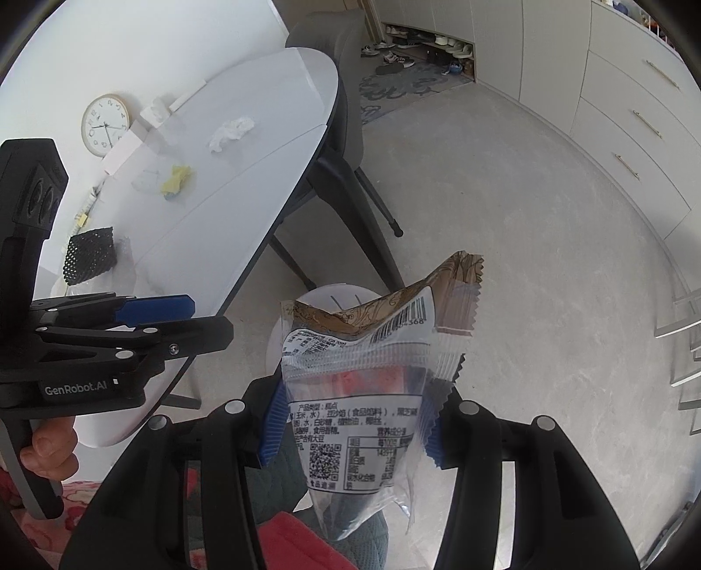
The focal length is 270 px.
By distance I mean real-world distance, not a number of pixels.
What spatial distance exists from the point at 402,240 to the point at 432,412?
3.237 ft

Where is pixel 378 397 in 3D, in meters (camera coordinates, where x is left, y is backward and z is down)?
(-0.008, -0.069, 0.029)

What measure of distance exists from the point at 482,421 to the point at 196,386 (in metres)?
1.300

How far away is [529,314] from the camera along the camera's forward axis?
0.786 meters

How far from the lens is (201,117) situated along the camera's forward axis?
18.38 inches

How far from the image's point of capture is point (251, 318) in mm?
1087

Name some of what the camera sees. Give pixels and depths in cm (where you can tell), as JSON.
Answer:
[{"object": "snack wrapper", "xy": [373, 364], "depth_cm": 7.4}, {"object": "wall clock", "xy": [105, 125]}]

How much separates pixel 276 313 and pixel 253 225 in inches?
33.19

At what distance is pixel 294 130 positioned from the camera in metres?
0.306

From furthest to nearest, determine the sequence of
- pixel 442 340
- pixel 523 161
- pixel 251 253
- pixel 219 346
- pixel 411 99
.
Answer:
pixel 411 99 > pixel 523 161 > pixel 251 253 > pixel 219 346 > pixel 442 340

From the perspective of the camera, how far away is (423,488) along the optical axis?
68.9 cm

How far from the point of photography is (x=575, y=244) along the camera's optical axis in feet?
2.641

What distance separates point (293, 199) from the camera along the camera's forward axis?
0.266 m

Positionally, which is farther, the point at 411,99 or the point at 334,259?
the point at 411,99

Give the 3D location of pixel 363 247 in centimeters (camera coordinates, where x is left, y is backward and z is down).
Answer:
(-3.2, -62.6, -9.8)

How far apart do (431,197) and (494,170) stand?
0.359 m

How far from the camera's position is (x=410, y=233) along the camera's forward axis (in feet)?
3.349

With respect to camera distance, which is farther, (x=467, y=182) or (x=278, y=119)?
(x=467, y=182)
